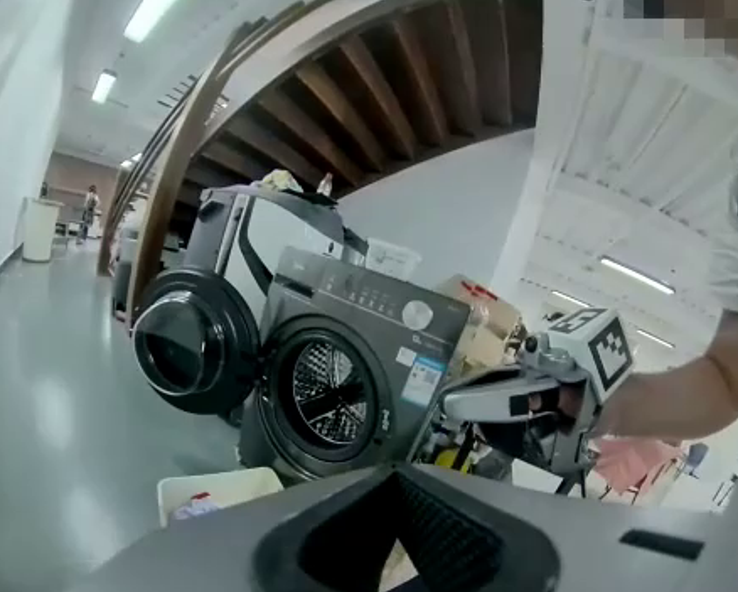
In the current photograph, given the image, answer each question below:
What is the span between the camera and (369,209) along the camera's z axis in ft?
7.477

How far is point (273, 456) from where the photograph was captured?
0.730 m

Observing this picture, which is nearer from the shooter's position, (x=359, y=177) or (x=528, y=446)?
(x=528, y=446)

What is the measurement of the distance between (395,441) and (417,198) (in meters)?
1.991

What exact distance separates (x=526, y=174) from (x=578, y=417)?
87.94 inches

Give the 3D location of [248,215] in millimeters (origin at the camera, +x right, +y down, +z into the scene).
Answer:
(-514, -354, 1040)

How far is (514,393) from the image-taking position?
0.631ft

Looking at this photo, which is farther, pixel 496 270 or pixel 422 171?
pixel 422 171

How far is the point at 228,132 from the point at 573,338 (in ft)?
6.759

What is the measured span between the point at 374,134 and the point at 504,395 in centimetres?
218.4

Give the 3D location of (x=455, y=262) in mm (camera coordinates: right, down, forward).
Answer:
(685, -279, 1958)

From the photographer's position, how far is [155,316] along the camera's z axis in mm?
644

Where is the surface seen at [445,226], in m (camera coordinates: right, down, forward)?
(0.614, -0.572, 2.002)

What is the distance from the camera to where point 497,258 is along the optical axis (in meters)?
1.848

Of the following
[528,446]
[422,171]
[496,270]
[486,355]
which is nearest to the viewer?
[528,446]

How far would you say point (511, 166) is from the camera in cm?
183.5

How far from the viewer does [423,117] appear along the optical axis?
5.572ft

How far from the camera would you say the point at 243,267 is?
1.025m

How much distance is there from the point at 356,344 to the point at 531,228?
2.666 meters

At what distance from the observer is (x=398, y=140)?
1888 millimetres

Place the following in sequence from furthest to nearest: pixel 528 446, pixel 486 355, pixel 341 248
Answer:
pixel 341 248 → pixel 486 355 → pixel 528 446

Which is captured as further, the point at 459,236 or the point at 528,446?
the point at 459,236

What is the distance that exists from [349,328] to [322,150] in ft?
5.713
